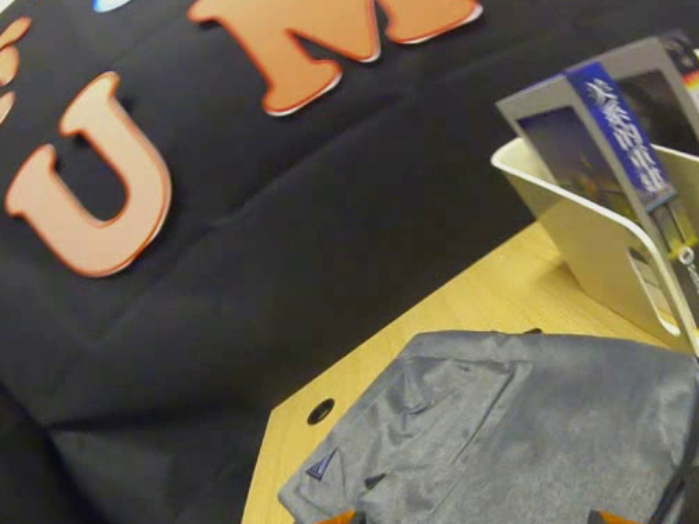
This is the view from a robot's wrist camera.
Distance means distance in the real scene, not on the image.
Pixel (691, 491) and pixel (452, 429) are 21.7 cm apart.
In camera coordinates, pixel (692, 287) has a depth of 27.4 cm.
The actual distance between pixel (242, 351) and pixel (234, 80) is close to 51.8 cm.
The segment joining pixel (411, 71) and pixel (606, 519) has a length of 71.3 cm.
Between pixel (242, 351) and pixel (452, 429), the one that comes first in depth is pixel (452, 429).
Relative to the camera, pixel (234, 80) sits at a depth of 64.1 cm.
